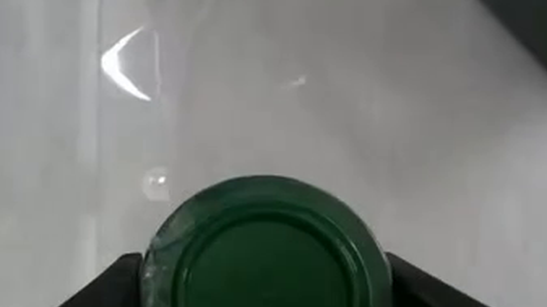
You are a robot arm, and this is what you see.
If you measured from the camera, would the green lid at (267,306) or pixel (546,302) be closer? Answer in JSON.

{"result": "green lid at (267,306)"}

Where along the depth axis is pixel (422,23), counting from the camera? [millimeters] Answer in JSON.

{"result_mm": 330}

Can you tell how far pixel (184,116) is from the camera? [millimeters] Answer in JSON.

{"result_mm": 287}

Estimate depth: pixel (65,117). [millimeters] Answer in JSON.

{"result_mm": 279}

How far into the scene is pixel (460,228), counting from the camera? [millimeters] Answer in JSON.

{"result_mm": 278}

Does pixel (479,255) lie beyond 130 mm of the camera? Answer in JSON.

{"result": true}

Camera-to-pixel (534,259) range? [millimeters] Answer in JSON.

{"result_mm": 275}

